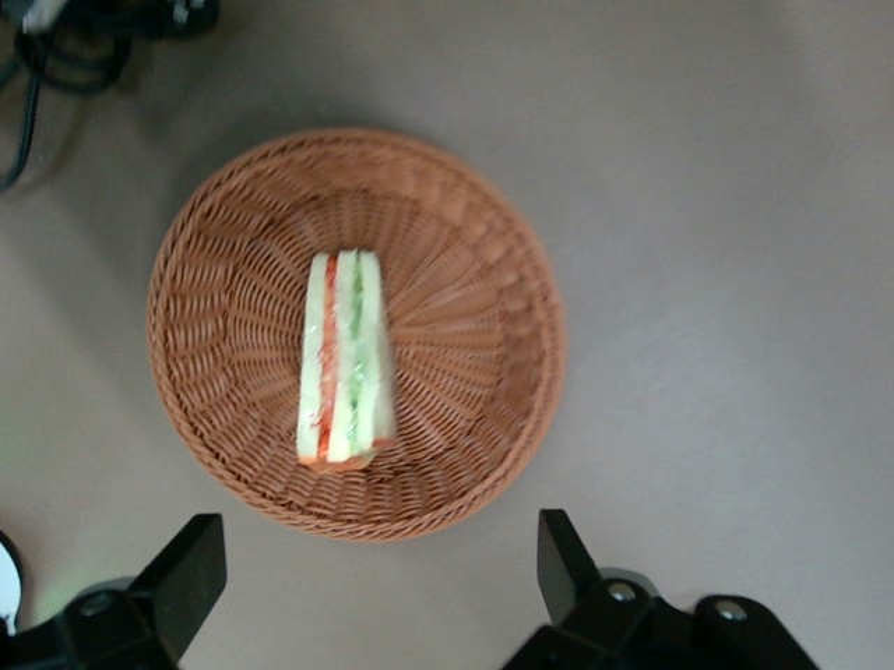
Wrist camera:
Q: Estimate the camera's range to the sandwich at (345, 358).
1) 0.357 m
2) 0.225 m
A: 1) 0.357 m
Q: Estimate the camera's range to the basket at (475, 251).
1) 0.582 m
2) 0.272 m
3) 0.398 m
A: 3) 0.398 m
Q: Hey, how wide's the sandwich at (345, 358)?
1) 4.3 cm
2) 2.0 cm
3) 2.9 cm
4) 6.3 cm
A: 4) 6.3 cm
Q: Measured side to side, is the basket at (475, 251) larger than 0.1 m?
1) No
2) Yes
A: 2) Yes
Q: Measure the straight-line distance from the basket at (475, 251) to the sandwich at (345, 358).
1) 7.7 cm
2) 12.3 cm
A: 2) 12.3 cm
